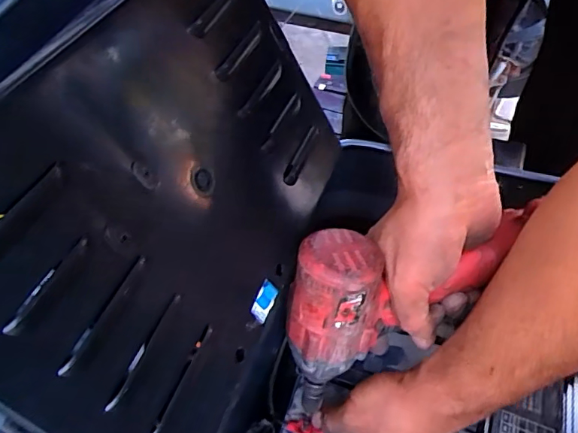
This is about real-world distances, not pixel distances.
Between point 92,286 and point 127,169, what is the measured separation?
0.185 feet

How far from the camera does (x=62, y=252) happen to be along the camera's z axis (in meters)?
0.195

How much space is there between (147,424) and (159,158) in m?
0.129

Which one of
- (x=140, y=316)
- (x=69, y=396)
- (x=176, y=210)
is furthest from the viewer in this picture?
(x=176, y=210)

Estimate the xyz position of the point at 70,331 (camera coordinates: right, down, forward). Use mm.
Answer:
(-92, 48, 197)

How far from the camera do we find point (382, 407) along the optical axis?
363 mm

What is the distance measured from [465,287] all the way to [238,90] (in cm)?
22.0

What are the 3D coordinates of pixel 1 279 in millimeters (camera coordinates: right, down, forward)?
(-109, 24, 175)

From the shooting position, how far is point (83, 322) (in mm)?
203

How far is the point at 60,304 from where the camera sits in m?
0.193

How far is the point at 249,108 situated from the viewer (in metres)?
0.310

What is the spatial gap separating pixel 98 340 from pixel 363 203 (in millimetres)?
371

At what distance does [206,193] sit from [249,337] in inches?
3.59

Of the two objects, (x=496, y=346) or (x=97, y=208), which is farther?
(x=496, y=346)

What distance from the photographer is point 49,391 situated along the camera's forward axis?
0.619 ft

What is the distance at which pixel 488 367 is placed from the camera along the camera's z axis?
307 mm

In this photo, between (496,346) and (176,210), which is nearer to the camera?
(176,210)

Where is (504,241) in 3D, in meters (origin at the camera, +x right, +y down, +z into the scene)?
(0.160, 0.018, 0.373)

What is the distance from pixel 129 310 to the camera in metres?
0.220

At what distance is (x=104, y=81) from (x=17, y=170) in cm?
6.1

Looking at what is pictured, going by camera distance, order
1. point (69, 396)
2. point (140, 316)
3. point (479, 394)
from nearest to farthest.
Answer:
point (69, 396) → point (140, 316) → point (479, 394)

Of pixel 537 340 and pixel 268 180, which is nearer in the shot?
pixel 537 340

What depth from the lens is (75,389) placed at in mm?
196
